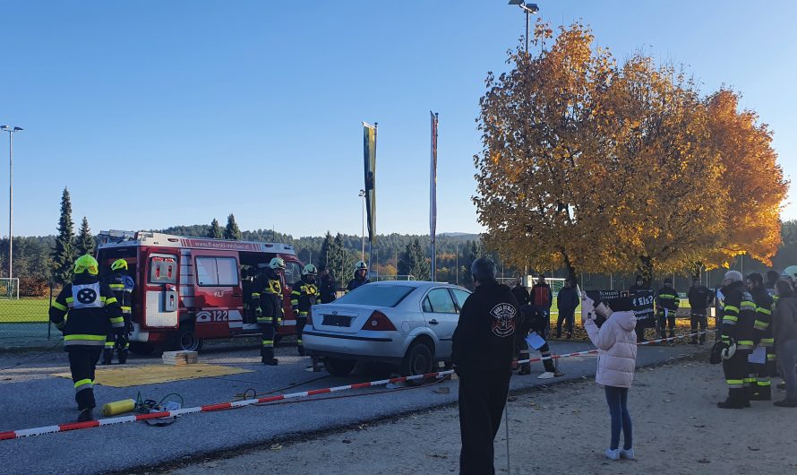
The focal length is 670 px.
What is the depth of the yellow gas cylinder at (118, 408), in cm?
751.6
